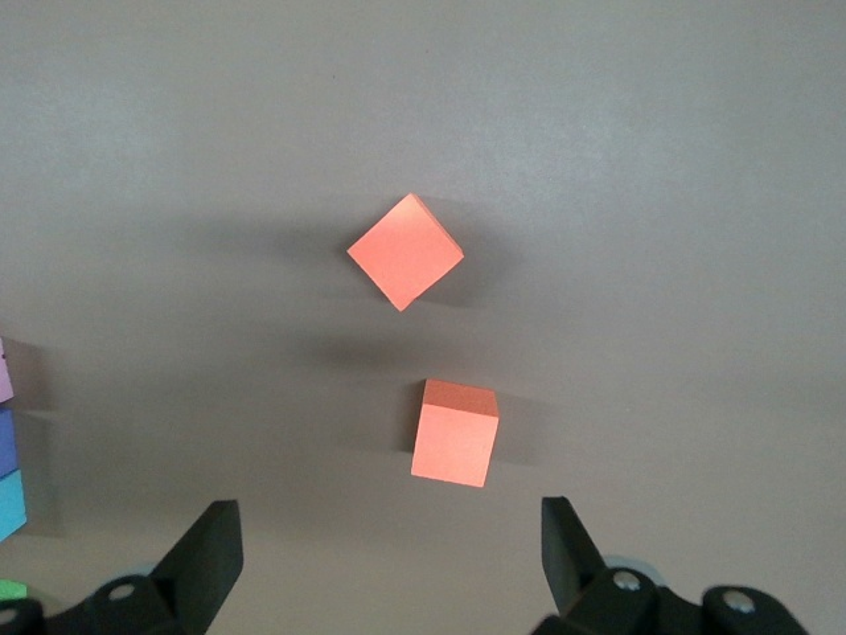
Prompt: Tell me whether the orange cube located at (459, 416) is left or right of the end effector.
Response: Right

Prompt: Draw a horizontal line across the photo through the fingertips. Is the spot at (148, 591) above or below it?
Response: Below

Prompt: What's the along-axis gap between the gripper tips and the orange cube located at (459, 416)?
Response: Roughly 0.224 m

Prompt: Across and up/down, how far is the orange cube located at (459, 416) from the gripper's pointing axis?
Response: Right 0.039 m; down 0.040 m

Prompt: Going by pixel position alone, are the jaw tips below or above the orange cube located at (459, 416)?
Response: Below

